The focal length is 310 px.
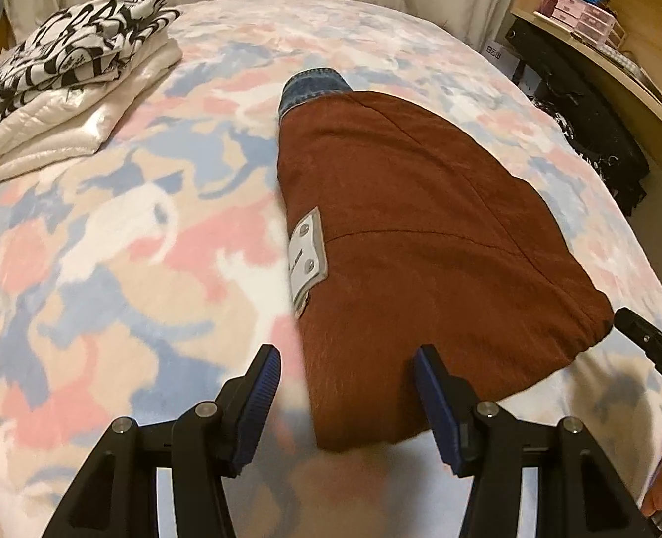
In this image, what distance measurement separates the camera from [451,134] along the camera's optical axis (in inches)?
9.90

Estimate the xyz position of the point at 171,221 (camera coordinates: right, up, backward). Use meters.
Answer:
(-0.137, 0.040, -0.236)

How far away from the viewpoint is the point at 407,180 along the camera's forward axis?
214mm

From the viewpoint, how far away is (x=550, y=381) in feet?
0.686

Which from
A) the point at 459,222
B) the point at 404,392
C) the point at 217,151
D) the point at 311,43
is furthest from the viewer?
the point at 311,43

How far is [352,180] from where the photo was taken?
0.210m

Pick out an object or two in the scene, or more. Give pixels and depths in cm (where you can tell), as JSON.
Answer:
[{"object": "brown garment", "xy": [430, 228], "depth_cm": 19.2}, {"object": "patterned bed blanket", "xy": [109, 253], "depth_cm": 20.9}, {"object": "denim cuff", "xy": [312, 87], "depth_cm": 28.0}, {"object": "wooden desk shelf", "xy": [639, 94]}]

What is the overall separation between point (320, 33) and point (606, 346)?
0.793m

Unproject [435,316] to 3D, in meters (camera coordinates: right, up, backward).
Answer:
(0.059, -0.027, -0.165)

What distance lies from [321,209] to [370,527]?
0.212 m

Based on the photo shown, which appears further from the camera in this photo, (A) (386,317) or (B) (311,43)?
(B) (311,43)

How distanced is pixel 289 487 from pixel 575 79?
4.440ft

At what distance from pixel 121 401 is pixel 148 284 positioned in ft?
0.294

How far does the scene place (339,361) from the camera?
0.155m

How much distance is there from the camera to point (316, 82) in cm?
28.4

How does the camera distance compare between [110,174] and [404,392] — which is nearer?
[404,392]

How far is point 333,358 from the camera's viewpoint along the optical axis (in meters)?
0.157

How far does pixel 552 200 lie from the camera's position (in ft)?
1.204
